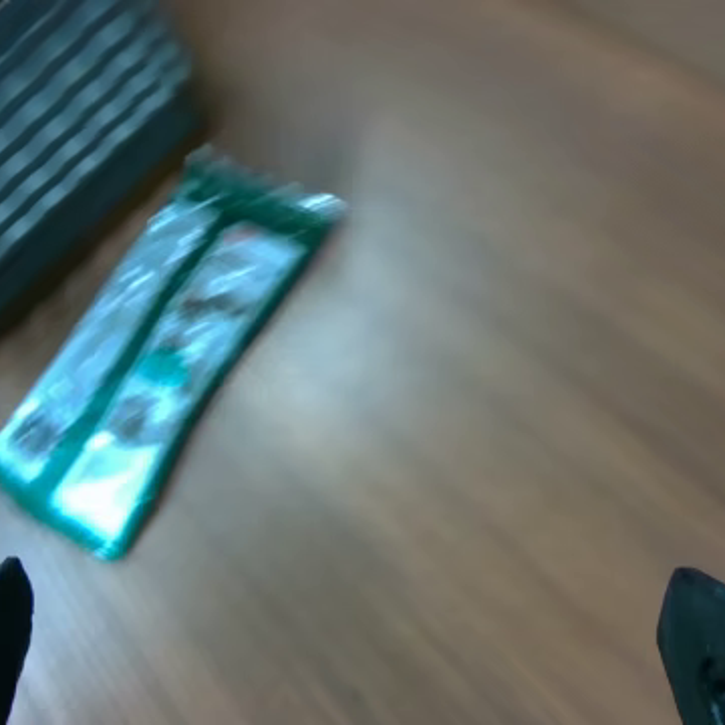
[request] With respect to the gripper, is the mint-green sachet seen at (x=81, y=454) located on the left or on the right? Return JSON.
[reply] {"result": "left"}
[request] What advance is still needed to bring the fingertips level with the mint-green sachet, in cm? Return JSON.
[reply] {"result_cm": 31}
